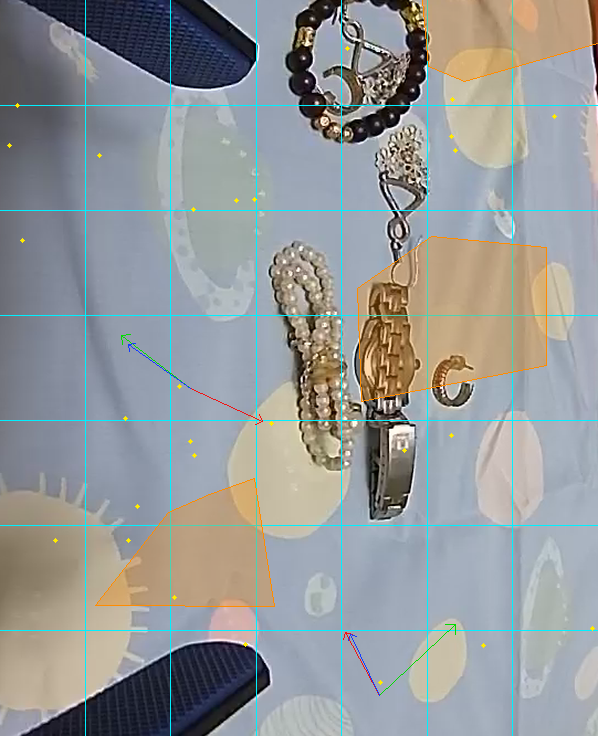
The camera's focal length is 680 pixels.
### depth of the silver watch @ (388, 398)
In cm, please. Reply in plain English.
Measured from the camera, the silver watch @ (388, 398) is 22.6 centimeters away.

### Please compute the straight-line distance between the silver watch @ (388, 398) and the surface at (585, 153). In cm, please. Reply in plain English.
In the real scene, the silver watch @ (388, 398) and the surface at (585, 153) are separated by 16.8 centimeters, point to point.

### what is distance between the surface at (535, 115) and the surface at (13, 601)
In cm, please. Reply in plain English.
distance from the surface at (535, 115) to the surface at (13, 601) is roughly 27.3 centimeters

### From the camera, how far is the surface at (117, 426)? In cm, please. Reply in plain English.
From where the picture was taken, the surface at (117, 426) is about 17.7 centimeters away.

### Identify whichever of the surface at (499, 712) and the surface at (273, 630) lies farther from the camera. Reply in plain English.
Between the surface at (499, 712) and the surface at (273, 630), the more distant from the lens is the surface at (499, 712).

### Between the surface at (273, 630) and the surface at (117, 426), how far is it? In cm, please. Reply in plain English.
The surface at (117, 426) and the surface at (273, 630) sit about 8.1 centimeters from each other.

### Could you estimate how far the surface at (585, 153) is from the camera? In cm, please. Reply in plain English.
Looking through the camera, the surface at (585, 153) is about 29.3 centimeters away.

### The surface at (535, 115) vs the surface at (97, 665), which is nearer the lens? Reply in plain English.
Of the surface at (97, 665) and the surface at (535, 115), the one nearer the lens is the surface at (97, 665).

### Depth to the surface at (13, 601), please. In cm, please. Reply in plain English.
Measured from the camera, the surface at (13, 601) is 15.9 centimeters away.

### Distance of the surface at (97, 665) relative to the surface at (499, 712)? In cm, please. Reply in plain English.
The surface at (499, 712) and the surface at (97, 665) sit about 18.1 centimeters from each other.

